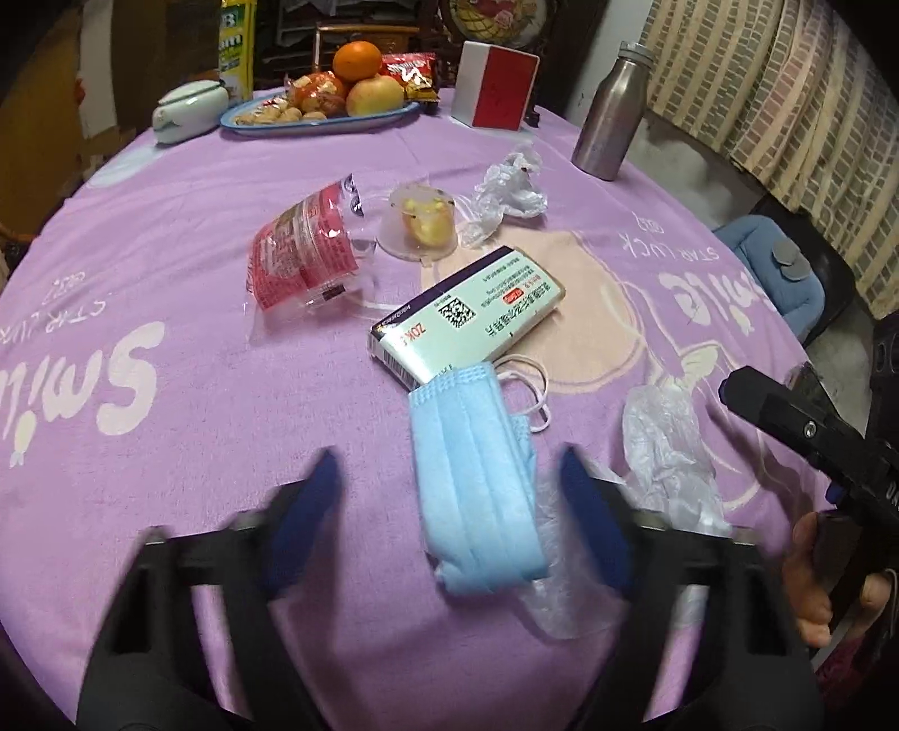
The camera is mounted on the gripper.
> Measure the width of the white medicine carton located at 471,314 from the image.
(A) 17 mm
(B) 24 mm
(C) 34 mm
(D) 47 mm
D
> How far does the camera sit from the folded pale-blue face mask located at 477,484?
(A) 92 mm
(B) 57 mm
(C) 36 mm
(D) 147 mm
A
